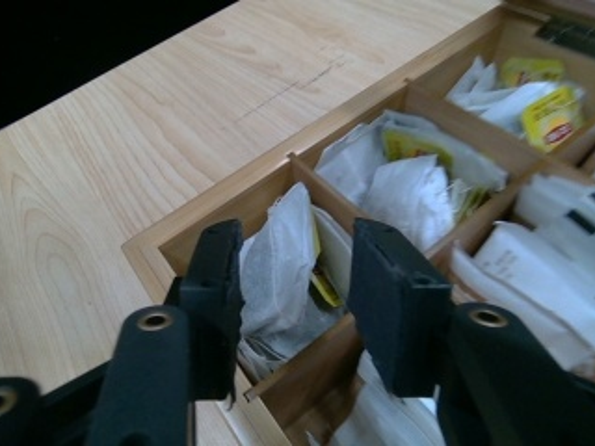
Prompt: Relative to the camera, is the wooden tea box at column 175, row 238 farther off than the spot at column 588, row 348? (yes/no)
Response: Yes.

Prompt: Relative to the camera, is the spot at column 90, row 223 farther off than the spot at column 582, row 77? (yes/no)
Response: Yes.

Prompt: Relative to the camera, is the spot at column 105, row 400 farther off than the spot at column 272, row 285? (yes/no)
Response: No.

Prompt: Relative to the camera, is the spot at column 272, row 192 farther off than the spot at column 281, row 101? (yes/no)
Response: No.

